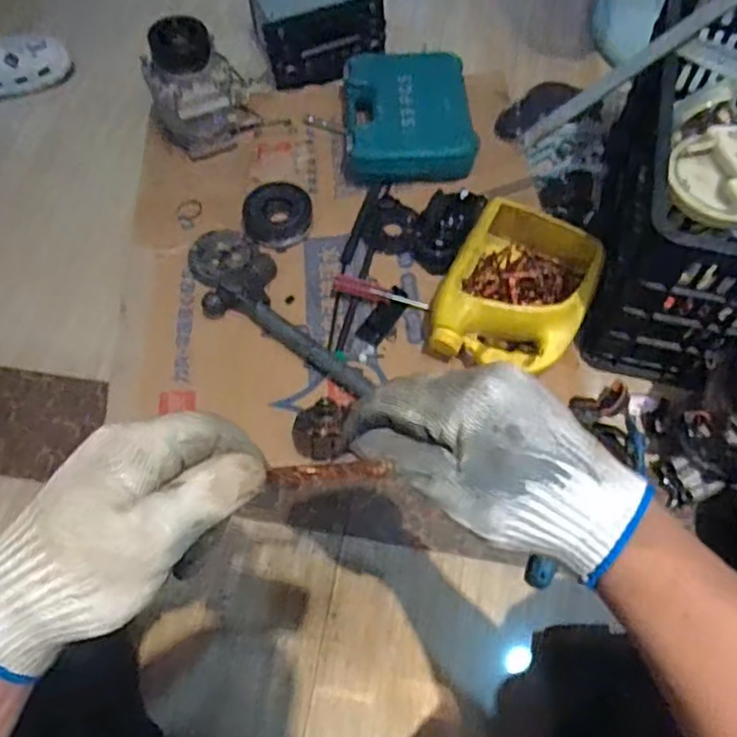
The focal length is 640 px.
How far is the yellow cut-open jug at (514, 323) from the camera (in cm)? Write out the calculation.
Edges: (545, 214), (482, 363)
Real size ≈ 21.4 cm
Apparent size = √((545 − 482)² + (363 − 214)²) = 162 px
Depth = focal length × real size / apparent size = 640 × 21.4 / 162 = 84.5 cm
